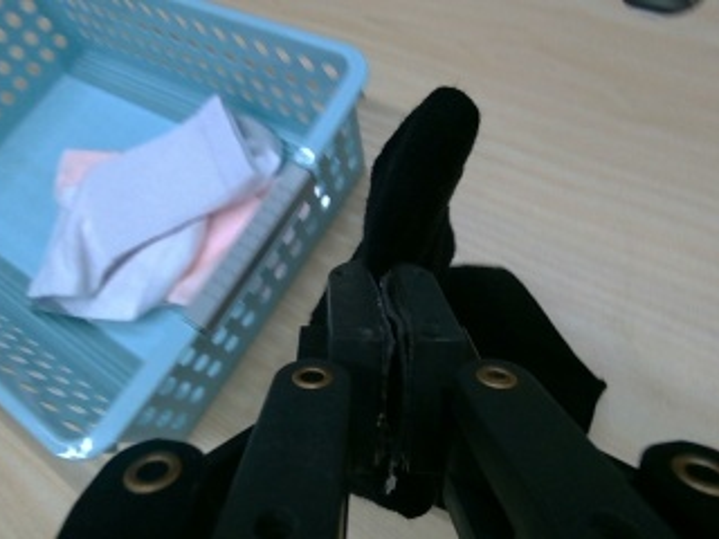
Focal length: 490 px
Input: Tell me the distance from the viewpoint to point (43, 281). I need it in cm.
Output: 27.1
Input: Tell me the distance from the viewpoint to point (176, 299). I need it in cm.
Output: 26.8
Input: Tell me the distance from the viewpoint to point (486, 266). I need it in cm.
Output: 26.3
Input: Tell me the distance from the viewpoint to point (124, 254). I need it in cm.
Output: 27.4
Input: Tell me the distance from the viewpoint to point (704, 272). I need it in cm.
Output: 24.6
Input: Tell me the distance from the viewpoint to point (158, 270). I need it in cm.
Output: 26.8
